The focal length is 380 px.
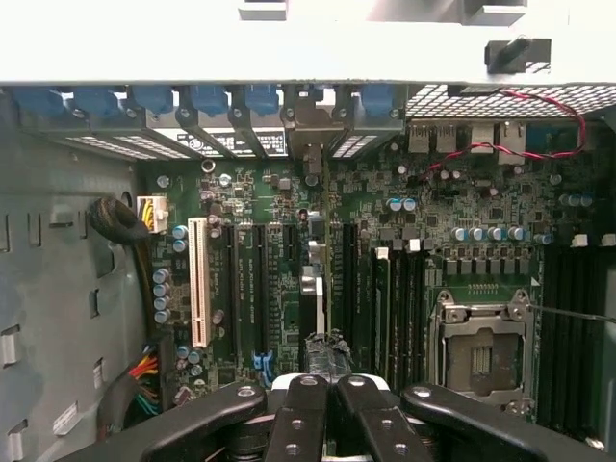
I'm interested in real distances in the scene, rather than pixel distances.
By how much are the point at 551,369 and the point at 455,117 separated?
196 mm

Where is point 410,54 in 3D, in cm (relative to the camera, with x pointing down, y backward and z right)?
(-5.1, -10.6, 2.9)

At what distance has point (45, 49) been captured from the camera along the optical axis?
10.4 centimetres

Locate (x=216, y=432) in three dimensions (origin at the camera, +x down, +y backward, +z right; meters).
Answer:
(0.048, -0.091, -0.022)

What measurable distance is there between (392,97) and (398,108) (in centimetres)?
1.2

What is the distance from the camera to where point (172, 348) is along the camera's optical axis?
257 mm

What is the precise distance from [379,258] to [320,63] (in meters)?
0.158

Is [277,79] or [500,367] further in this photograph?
[500,367]

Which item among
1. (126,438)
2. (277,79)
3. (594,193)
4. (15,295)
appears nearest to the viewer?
(126,438)

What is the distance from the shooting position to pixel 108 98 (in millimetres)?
136

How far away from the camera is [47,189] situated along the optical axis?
163mm

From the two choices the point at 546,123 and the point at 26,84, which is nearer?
the point at 26,84

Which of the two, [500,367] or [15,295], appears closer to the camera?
[15,295]

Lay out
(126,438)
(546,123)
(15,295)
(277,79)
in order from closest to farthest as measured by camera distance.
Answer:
(126,438)
(277,79)
(15,295)
(546,123)

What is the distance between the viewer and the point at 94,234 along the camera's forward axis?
203 millimetres

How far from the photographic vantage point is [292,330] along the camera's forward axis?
0.266 meters

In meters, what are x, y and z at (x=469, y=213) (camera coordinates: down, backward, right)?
(-0.015, -0.263, 0.113)

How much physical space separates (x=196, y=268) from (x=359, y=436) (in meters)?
0.186

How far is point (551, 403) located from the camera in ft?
0.899

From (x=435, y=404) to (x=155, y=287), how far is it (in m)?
0.208

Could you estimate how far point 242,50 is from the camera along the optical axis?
10.5cm

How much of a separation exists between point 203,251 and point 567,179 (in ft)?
0.840

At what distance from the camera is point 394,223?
26.2cm
